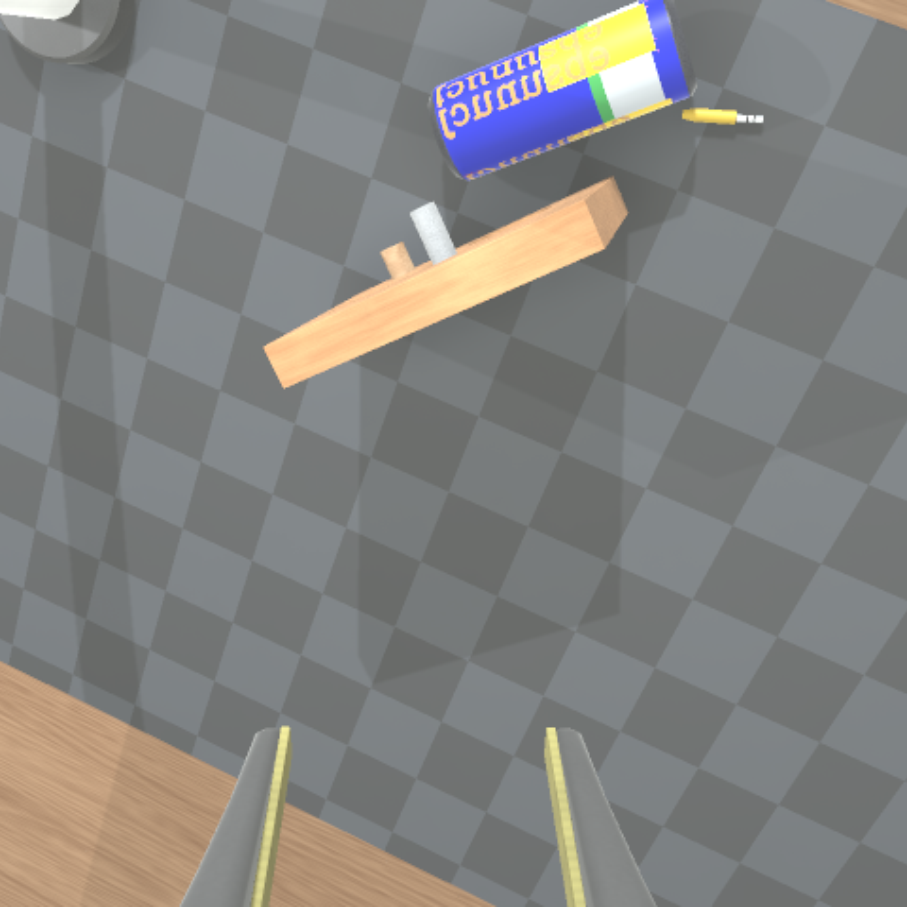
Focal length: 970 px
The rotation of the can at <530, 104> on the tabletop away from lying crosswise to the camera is 20 deg.
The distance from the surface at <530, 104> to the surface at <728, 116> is 11.0cm.
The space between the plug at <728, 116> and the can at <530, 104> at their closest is 1.2cm.
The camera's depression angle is 66 deg.
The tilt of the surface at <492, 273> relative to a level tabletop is 0 deg.
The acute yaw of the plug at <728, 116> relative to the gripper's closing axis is 4 deg.
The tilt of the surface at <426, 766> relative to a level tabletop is 0 deg.
